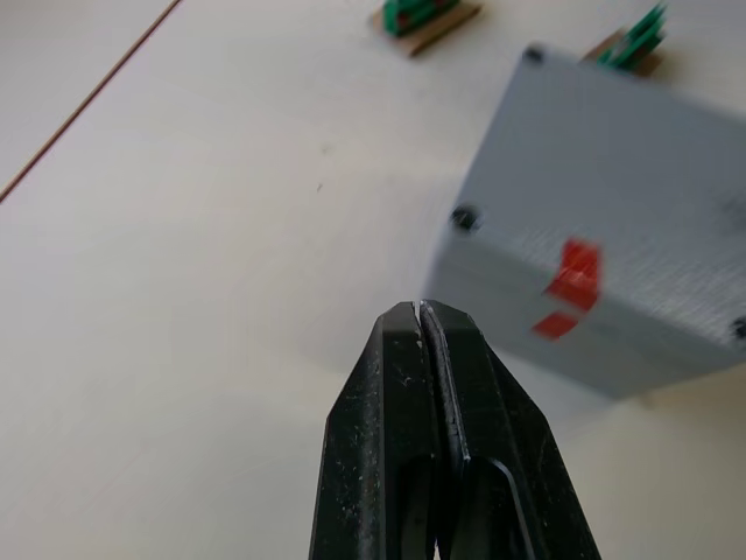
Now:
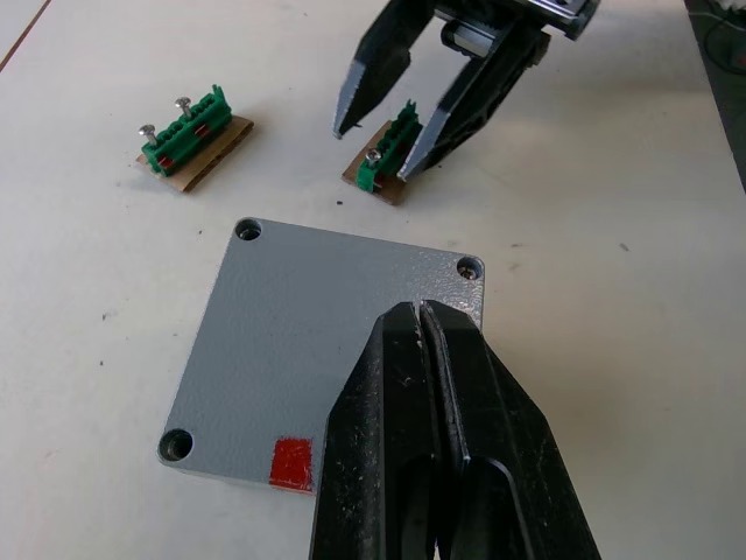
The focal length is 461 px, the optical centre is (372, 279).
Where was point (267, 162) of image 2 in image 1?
[491, 45]
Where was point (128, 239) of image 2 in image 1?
[355, 86]
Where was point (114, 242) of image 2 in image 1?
[342, 86]
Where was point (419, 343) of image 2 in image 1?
on the gripper
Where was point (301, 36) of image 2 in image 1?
out of view
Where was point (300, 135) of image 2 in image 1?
[525, 27]
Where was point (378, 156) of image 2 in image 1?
[619, 49]
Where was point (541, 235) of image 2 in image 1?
out of view
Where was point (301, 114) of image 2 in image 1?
[527, 8]
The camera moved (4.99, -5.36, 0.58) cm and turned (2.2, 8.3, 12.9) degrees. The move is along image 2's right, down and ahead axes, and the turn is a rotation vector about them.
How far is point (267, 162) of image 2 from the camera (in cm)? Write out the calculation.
Match in image 1: (491, 45)
Lens distortion: small
With the camera's turn undone = (491, 45) rotated by (-2.2, -8.3, -12.9) degrees = (370, 58)
Shift in y = 58 - 162 = -104 px
Pixels from centre = 58 - 279 = -221 px
Depth = (focal length · move down - pixels from centre · move ahead) / shift = (461 · (-5.36) - (-221) · 0.58) / (-104) = (-2470.96 - (-128.18)) / (-104) = -2342.78 / (-104) = 22.5 cm
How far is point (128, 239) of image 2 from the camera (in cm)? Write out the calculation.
Match in image 1: (355, 86)
Lens distortion: small
With the camera's turn undone = (355, 86) rotated by (-2.2, -8.3, -12.9) degrees = (247, 118)
Shift in y = 118 - 239 = -121 px
Pixels from centre = 118 - 279 = -161 px
Depth = (focal length · move down - pixels from centre · move ahead) / shift = (461 · (-5.36) - (-161) · 0.58) / (-121) = (-2470.96 - (-93.38)) / (-121) = -2377.58 / (-121) = 19.6 cm
